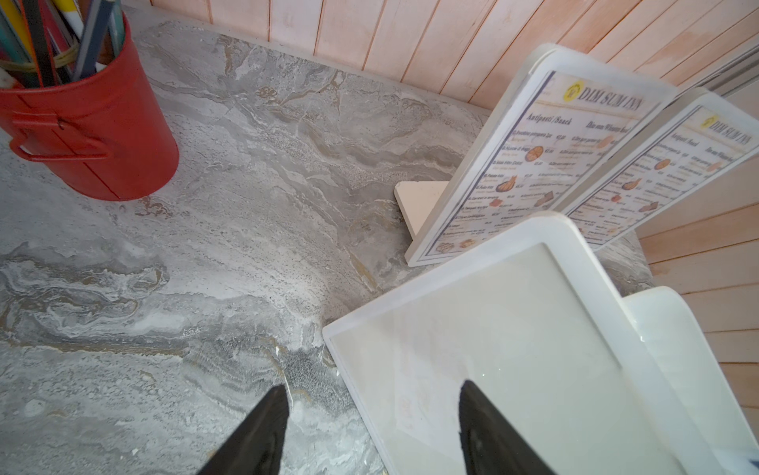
Query: Give the distance from the end effector fingertips to the red pencil cup. (Unit: centimetres)
Result: 22.8
Query: Distance and direction, both horizontal and vertical, from the gripper's aim to the Dim Sum Inn menu at pixel (x=681, y=167)? (Unit: centimetres)
Result: right 36.1, up 2.2
Query: How far to the left or right of where the gripper is pointing is the Special Menu holder at pixel (x=573, y=107)? (Unit: centimetres)
Result: right 14.5
Query: vertical offset of the Special Menu holder at pixel (x=573, y=107) from the tool axis in the gripper's own frame? (Unit: centimetres)
Result: up 8.3
Query: How far must I push the gripper forward so the fingertips line up with the Special Menu holder at pixel (x=573, y=107)? (Unit: centimetres)
Result: 15.0
Query: Camera distance of the Dim Sum Inn menu at pixel (x=681, y=167)? (Unit: centimetres)
Result: 31.0
